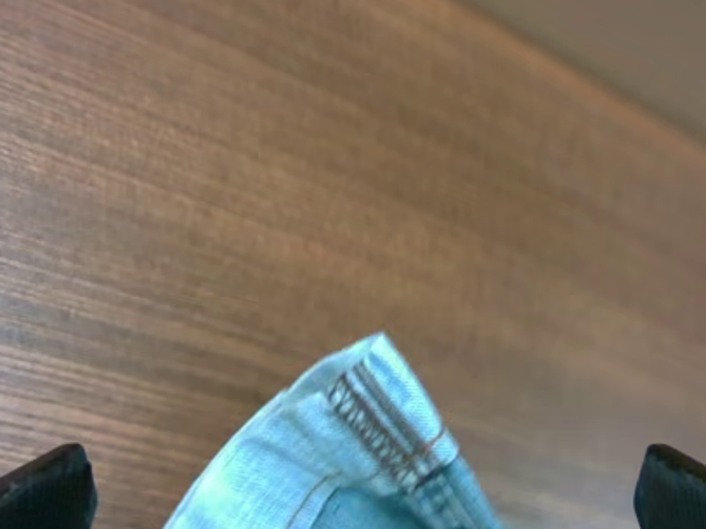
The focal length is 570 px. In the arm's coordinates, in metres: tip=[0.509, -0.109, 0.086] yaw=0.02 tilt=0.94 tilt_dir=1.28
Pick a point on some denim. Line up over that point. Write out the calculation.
Denim: pixel (337, 498)
Where the gripper would land: (250, 497)
Error right in the image ≈ 0.029 m
Error up in the image ≈ 0.000 m
Image right, in the arm's axes = (cos(yaw), sin(yaw)) = (cos(0.02), sin(0.02)) = (1.000, 0.020)
Image up, in the arm's axes = (-sin(yaw), cos(yaw)) = (-0.020, 1.000)
Move = error right * image right + error up * image up = 0.029 * (1.000, 0.020) + 0.000 * (-0.020, 1.000) = (0.029, 0.001) m
Target = tip + move = (0.509, -0.109) + (0.029, 0.001) = (0.538, -0.108) m
Distance to move = sqrt(0.029^2 + 0.001^2) = 0.029 m
Already lined up (within 0.02 m)? 0.029 >= 0.02, so no
